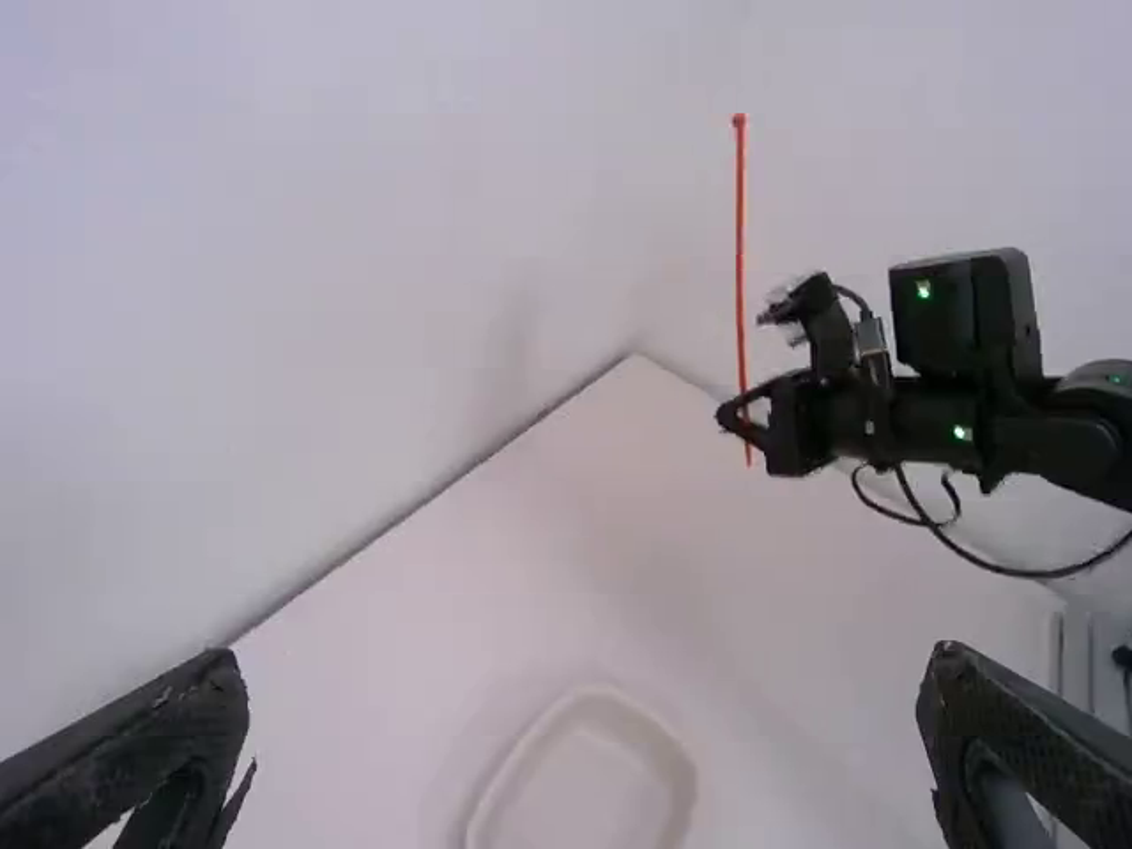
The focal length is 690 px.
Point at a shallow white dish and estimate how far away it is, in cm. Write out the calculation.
Position in the image: (598, 777)
Edges: (501, 768), (694, 768)
Span in pixels = 694 − 501 = 193 px
Real span ≈ 16.0 cm
Depth = focal length × real span ÷ span in pixels = 690 × 16.0 ÷ 193 = 57.2 cm
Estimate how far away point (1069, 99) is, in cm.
69.2
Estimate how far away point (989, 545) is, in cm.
93.4
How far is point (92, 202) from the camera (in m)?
0.335
